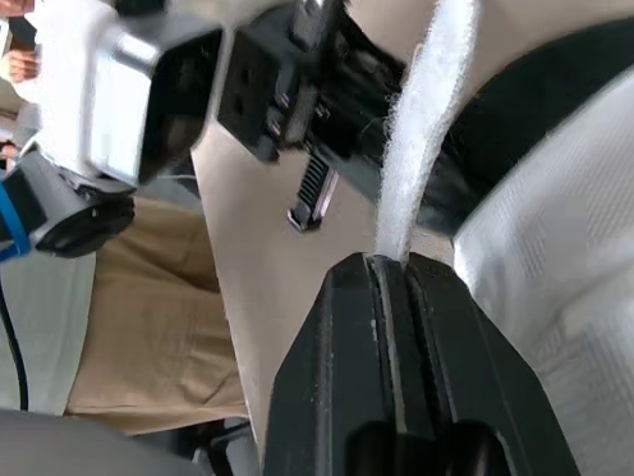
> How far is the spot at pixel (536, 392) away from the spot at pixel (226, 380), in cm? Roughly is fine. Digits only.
75
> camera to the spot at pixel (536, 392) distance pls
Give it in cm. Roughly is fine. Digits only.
6
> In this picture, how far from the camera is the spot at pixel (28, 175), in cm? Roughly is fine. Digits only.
31
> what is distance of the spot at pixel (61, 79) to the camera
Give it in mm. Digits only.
130
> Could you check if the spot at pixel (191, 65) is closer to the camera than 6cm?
nope
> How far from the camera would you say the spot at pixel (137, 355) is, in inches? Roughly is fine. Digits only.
28
